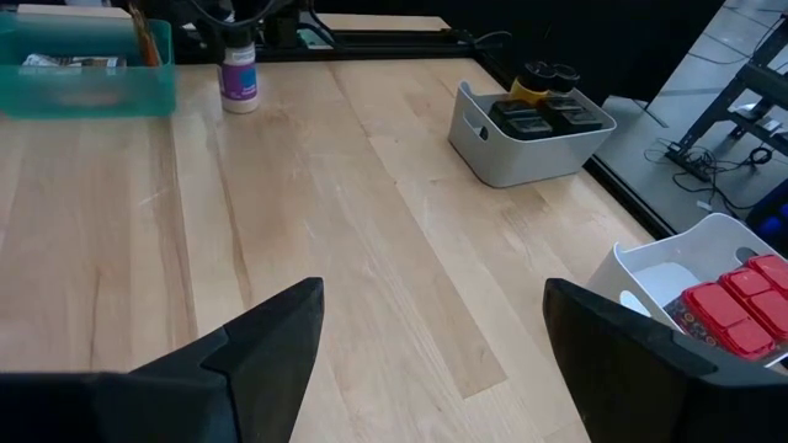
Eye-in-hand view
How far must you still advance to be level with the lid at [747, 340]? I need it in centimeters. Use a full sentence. Projected onto the approach axis, the distance from the fingertips to the lid at [747, 340] comes to 17.1cm.
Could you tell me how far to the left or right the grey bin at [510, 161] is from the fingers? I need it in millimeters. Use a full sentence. The lateral move that lines the hand up with the grey bin at [510, 161] is 127mm to the right.
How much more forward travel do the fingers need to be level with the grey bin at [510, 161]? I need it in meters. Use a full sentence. Projected onto the approach axis, the distance from the fingertips to the grey bin at [510, 161] comes to 0.388m.
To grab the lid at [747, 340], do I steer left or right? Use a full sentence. Measured against the claw, the lid at [747, 340] lies right.
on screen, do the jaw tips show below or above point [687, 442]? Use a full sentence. The jaw tips appear above point [687, 442] in the shot.
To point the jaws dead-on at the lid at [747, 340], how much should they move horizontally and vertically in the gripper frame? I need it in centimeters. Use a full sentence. To center the lid at [747, 340] on the tool axis, the gripper moves 27.3cm to the right and 14.5cm down.
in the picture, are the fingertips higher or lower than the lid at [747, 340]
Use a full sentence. In the picture, the fingertips appear higher than the lid at [747, 340].
